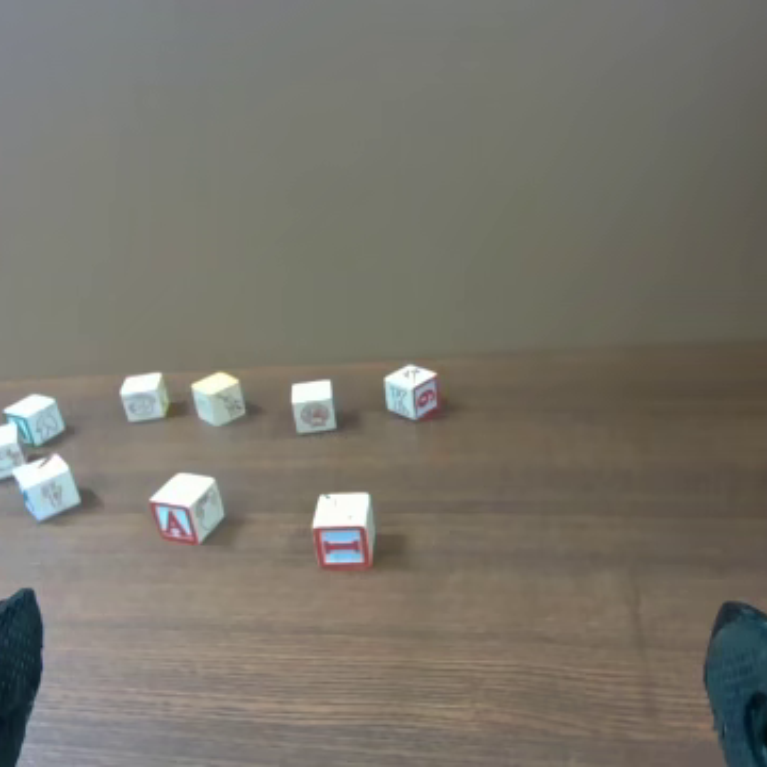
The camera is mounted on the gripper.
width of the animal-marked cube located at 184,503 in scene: 2 in
